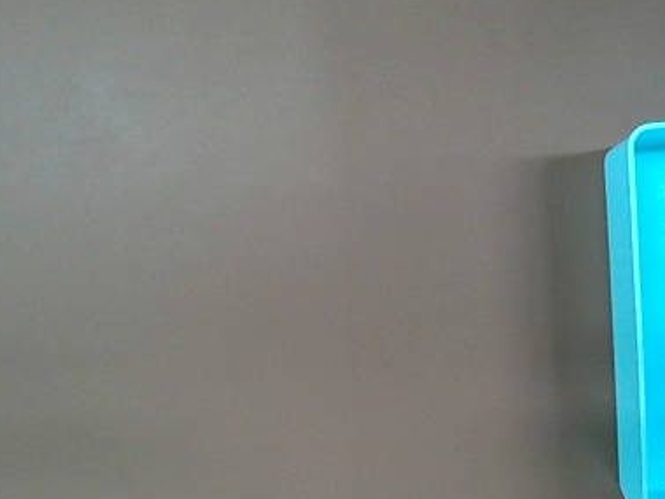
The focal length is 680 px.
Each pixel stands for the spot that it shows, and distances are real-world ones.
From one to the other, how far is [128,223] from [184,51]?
146mm

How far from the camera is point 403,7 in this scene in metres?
0.542

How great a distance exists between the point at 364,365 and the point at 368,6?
28.8cm

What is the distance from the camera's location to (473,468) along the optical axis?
55.6 cm

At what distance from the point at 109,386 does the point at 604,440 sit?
1.393 ft

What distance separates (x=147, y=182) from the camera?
0.580 meters

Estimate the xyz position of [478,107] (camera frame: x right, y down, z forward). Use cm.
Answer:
(11.7, -11.2, 53.8)

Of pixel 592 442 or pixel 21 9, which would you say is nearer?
pixel 592 442

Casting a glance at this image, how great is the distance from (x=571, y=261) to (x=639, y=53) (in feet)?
0.564

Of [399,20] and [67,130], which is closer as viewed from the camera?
[399,20]

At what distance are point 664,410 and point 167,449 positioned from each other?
0.425m

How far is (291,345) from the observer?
22.51 inches

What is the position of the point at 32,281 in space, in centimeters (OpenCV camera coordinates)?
(-25.0, 2.8, 60.0)

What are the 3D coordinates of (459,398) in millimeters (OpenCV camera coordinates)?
(107, 125, 554)

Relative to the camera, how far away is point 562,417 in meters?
0.543

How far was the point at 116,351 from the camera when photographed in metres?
0.594

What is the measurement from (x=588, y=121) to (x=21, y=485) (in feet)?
1.887

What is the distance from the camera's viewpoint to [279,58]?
0.558 meters

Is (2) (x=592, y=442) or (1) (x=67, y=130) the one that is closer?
(2) (x=592, y=442)

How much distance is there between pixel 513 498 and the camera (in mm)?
552

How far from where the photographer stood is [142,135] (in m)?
0.578
